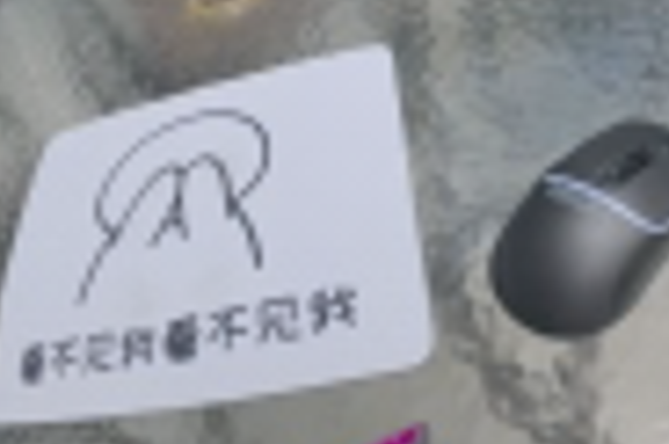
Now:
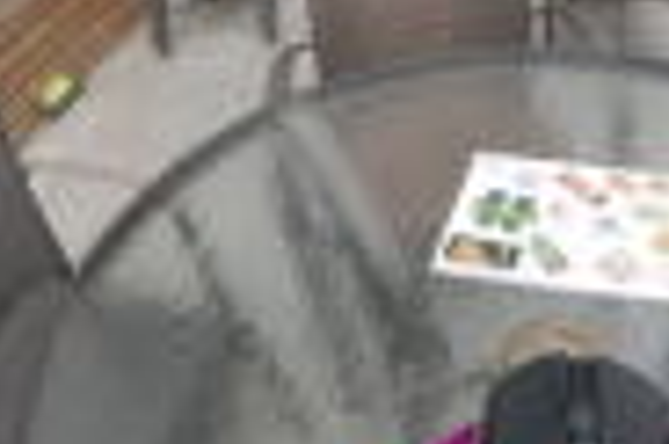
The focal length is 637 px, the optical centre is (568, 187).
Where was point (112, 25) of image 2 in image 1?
out of view
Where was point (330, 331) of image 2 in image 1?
[63, 49]
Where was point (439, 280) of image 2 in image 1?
out of view
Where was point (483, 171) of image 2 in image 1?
out of view
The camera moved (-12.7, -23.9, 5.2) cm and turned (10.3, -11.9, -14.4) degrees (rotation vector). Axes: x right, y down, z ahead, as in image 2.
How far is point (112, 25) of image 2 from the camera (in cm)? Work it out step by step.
In image 1: out of view, so can't triangulate
Depth ≈ 234.9 cm
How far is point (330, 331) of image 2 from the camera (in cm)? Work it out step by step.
In image 1: (63, 49)
Lens distortion: too large to triangulate
Depth ≈ 45.2 cm
